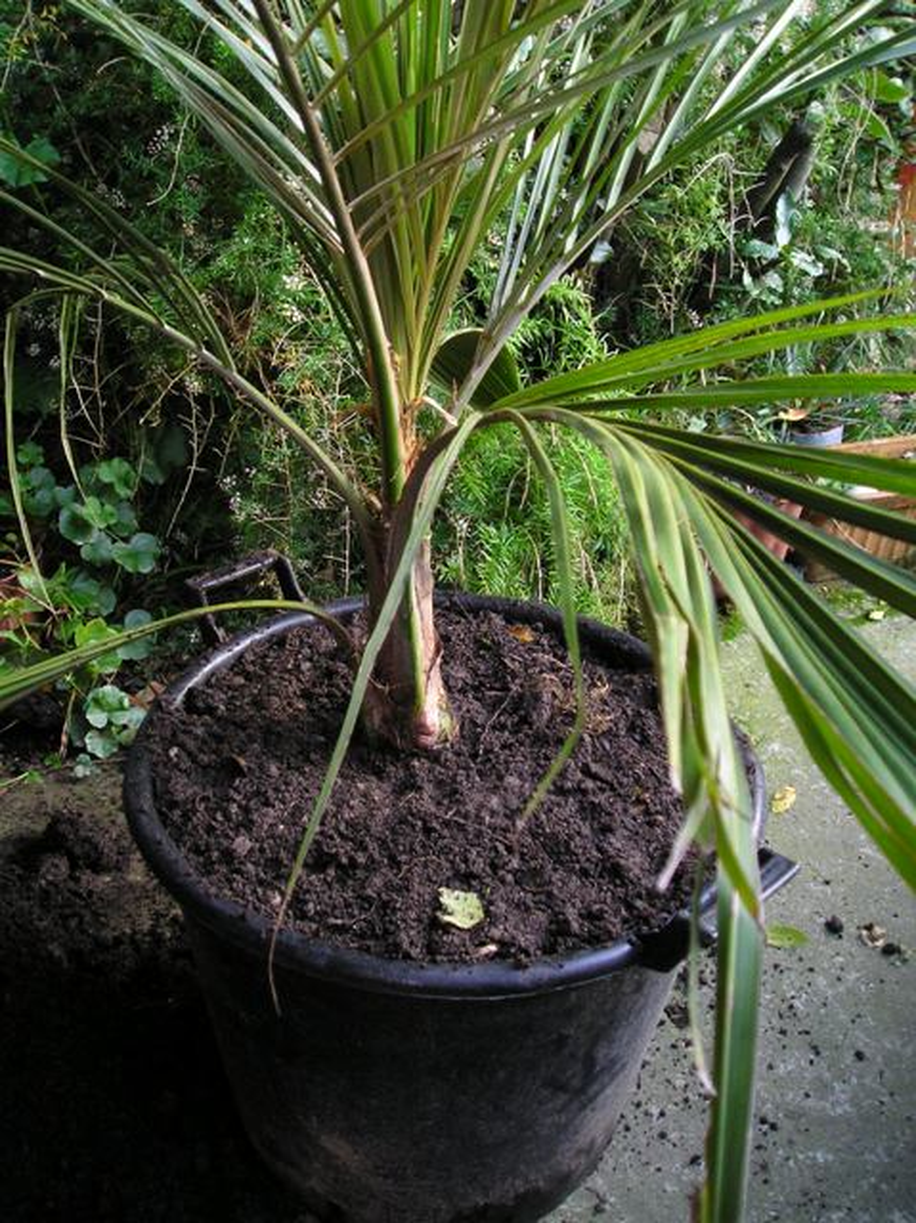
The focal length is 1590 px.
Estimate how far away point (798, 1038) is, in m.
1.537
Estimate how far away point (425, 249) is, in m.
1.171
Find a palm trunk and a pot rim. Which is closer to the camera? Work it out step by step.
Palm trunk: at (410, 671), depth: about 126.6 cm
Pot rim: at (377, 965), depth: about 110.7 cm
Compare the depths: 110.7 < 126.6
Answer: pot rim
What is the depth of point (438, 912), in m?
1.175
